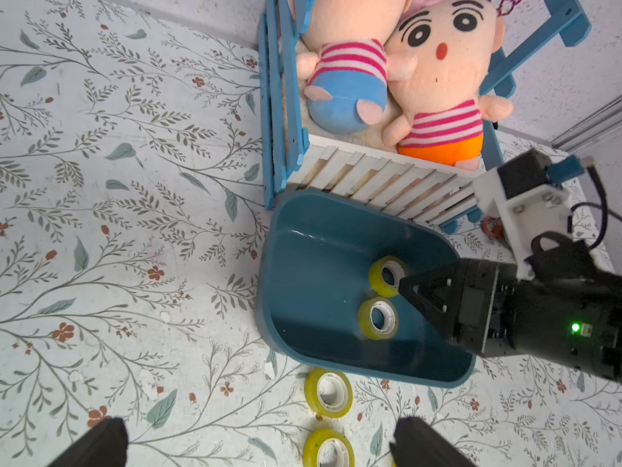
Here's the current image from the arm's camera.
> How far does the hand have to reach forward to get level with the back roll at [386, 276]? Tell me briefly.
0.276 m in the pointing direction.
> How far does the hand have to reach forward to get level with the storage box at [315, 277]? Tell me briefly.
0.252 m in the pointing direction.
> Is the pointing axis of your fingers within 0.05 m of the storage box at [315, 277]? Write 1 for yes and 0 for no.
0
> Give the horizontal offset in the image from the fingertips to the back roll at [386, 276]. Tell me briefly.
0.152 m right or so.
